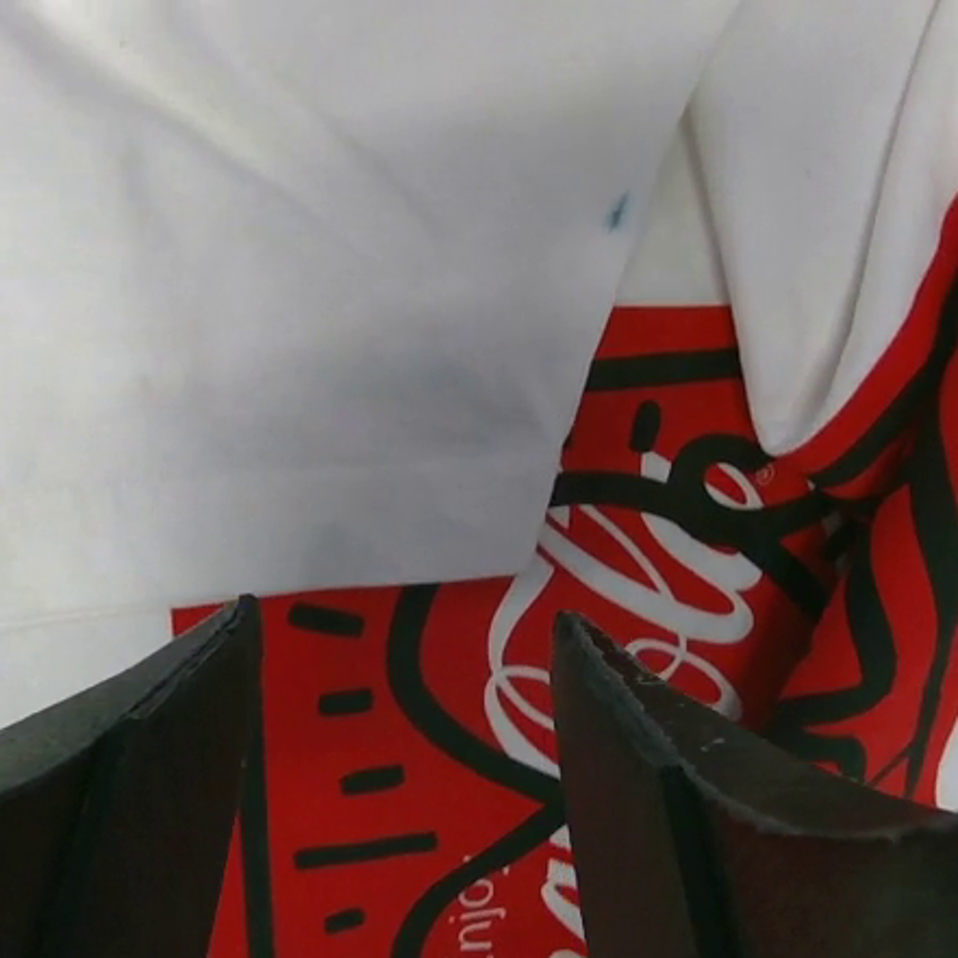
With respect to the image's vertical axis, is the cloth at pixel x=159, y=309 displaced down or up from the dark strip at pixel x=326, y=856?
up
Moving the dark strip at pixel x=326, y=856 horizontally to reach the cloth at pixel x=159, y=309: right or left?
left
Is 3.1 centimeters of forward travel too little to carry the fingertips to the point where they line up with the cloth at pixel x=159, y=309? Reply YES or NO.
YES
